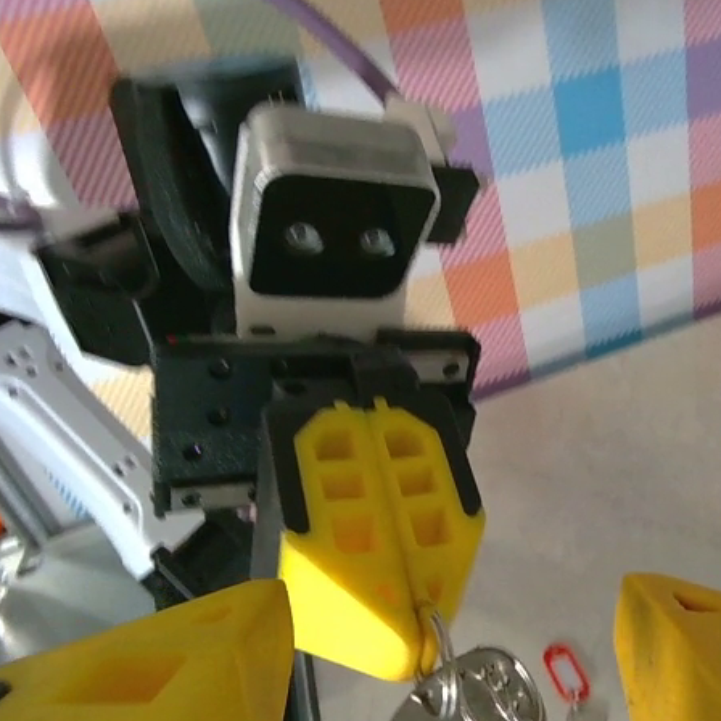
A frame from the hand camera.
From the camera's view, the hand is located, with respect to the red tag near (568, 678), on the left.
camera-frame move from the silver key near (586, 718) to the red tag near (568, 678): 0.7 cm left, 1.5 cm up and 2.6 cm forward
